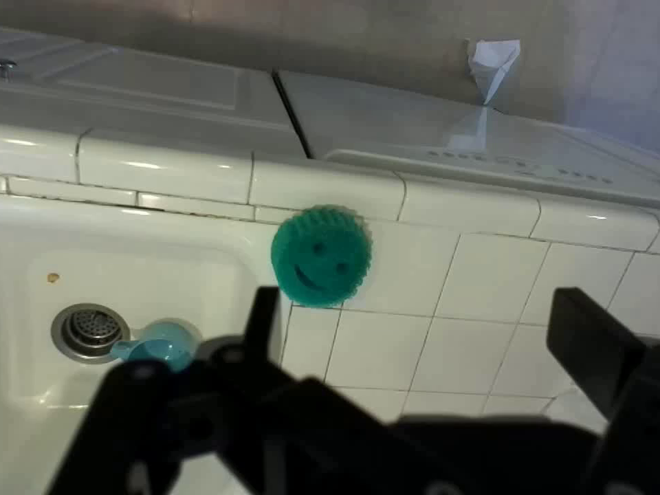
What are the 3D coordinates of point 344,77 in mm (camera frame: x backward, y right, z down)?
(-873, 24, -294)

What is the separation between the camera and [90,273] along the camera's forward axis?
0.718 metres

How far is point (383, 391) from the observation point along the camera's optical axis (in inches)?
25.34

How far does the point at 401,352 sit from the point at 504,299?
138 millimetres

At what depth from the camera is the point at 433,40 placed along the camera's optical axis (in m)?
0.864

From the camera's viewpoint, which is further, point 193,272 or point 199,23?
point 199,23

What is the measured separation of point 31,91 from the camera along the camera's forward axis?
0.518 meters

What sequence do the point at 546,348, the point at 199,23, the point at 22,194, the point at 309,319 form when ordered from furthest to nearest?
the point at 199,23 > the point at 546,348 > the point at 309,319 > the point at 22,194

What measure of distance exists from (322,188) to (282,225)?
0.053 m

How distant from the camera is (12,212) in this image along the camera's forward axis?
462 millimetres

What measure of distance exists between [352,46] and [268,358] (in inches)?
32.10

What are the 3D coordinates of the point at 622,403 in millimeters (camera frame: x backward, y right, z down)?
(-93, 53, 29)

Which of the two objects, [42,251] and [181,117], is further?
[42,251]

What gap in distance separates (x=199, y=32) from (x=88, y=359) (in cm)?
54.6

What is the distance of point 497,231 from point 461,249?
43 mm

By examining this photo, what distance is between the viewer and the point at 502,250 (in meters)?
0.568

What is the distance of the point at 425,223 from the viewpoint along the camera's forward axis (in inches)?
21.04

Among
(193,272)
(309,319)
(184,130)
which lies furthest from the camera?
(193,272)

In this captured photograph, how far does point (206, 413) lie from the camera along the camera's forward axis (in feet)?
0.370

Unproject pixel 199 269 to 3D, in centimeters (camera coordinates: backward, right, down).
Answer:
(-73.8, -19.2, 3.2)

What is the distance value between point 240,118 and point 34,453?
582mm

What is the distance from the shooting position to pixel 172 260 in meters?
0.727

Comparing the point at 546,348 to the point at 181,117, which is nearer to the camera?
the point at 181,117
